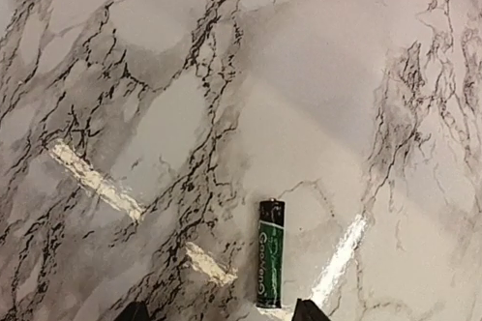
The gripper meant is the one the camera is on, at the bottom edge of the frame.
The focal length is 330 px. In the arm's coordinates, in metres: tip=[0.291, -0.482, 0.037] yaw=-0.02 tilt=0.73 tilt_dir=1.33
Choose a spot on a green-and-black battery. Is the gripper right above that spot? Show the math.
Green-and-black battery: at (270, 251)
Where the gripper would land: (209, 304)
Offset right in the image ≈ 0.023 m
Offset up in the image ≈ 0.020 m
Image right, in the arm's axes = (cos(yaw), sin(yaw)) = (cos(-0.02), sin(-0.02)) = (1.000, -0.020)
Image up, in the arm's axes = (-sin(yaw), cos(yaw)) = (0.020, 1.000)
Move = offset right × image right + offset up × image up = 0.023 × (1.000, -0.020) + 0.020 × (0.020, 1.000) = (0.023, 0.020) m
Goal = tip + move = (0.291, -0.482) + (0.023, 0.020) = (0.314, -0.462) m
Distance to move = √(0.023² + 0.020²) = 0.030 m
Lined up (within 0.02 m)? 0.030 ≥ 0.02, so no
